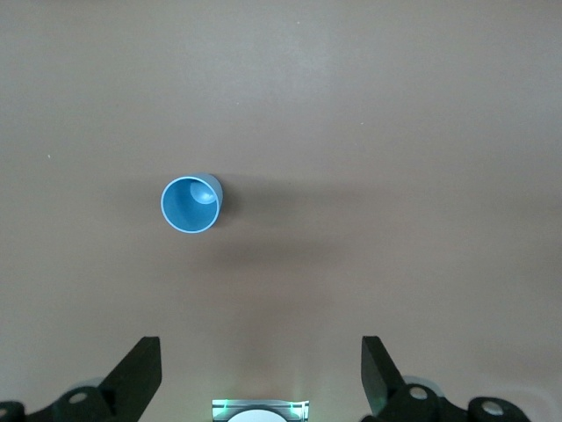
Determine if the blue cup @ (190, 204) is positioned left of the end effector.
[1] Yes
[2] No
[1] Yes

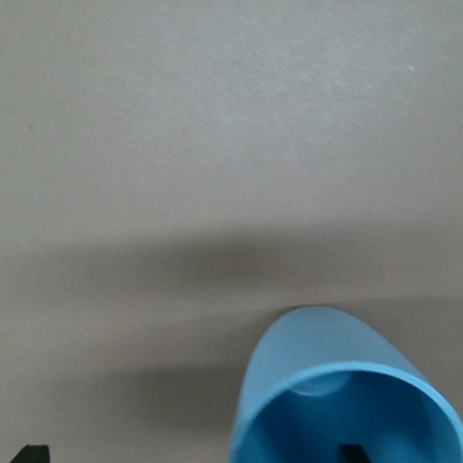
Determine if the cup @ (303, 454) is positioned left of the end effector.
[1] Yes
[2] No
[2] No

